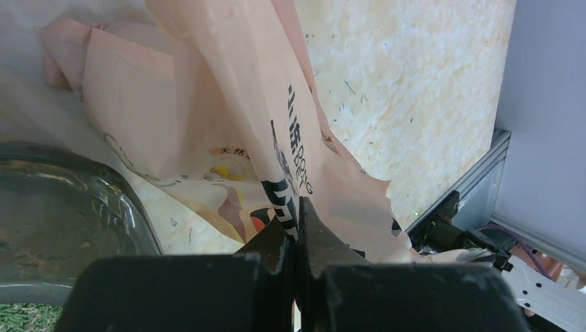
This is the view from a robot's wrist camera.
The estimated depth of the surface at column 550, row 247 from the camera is 30 in.
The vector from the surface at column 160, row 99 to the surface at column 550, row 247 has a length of 38 in.
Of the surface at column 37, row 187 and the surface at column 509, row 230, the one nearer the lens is the surface at column 37, row 187.
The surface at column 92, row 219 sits 6 in from the camera.
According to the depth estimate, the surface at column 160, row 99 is 6 in from the camera.
